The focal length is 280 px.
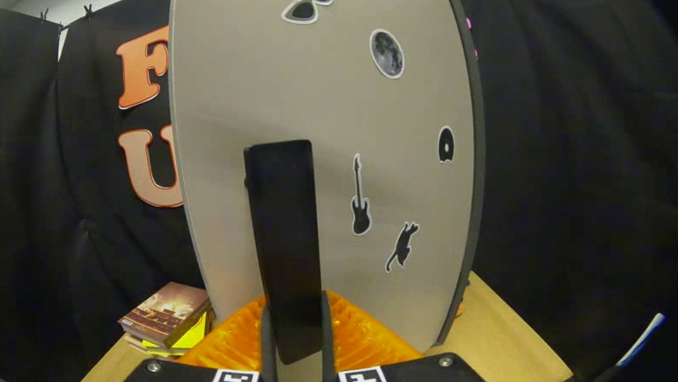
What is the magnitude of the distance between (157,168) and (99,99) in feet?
1.125

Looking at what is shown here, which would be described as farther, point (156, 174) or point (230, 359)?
point (156, 174)

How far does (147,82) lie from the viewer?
1.966 feet

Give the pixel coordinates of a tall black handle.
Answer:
(284, 238)

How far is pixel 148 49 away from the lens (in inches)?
22.70

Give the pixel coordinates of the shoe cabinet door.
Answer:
(293, 83)

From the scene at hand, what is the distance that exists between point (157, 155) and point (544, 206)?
1.234m

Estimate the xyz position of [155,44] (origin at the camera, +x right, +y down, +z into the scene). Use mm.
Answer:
(-507, -481, 577)

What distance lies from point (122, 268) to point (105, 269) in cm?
7.5

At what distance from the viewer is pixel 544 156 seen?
30.65 inches

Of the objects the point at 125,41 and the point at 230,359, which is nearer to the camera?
the point at 230,359

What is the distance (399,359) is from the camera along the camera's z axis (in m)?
0.082

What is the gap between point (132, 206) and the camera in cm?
64.7

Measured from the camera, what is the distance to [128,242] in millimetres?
646

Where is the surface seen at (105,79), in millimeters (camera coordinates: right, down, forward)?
(-691, -384, 573)

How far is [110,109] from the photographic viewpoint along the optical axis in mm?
594

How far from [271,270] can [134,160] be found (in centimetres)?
74.5

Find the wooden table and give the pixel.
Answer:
(500,350)

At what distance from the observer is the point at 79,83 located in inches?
21.34

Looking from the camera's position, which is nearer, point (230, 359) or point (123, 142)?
point (230, 359)
